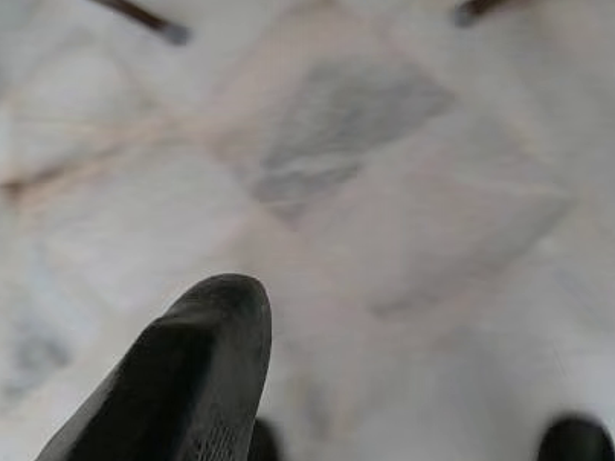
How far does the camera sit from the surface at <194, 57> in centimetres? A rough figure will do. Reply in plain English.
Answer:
I'd estimate 87 cm.
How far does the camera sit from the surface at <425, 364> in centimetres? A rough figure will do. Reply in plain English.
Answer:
I'd estimate 64 cm.
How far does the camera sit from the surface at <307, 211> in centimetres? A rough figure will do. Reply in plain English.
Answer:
I'd estimate 75 cm.
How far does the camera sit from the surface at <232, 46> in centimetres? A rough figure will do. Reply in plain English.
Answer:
I'd estimate 86 cm.
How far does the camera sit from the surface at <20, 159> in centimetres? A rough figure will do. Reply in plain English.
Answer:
I'd estimate 91 cm.
